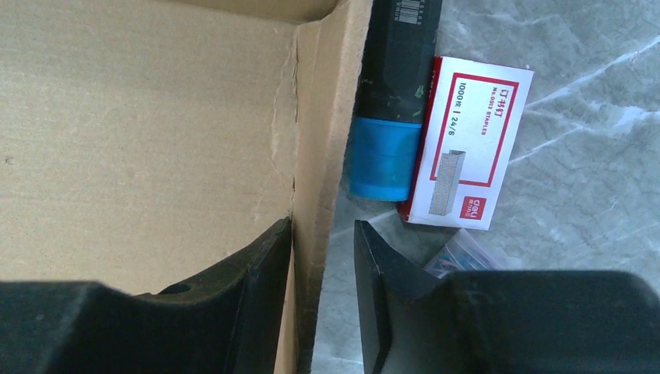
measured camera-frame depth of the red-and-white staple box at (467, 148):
0.136 metres
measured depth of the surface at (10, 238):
0.143 metres
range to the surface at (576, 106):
0.149 metres
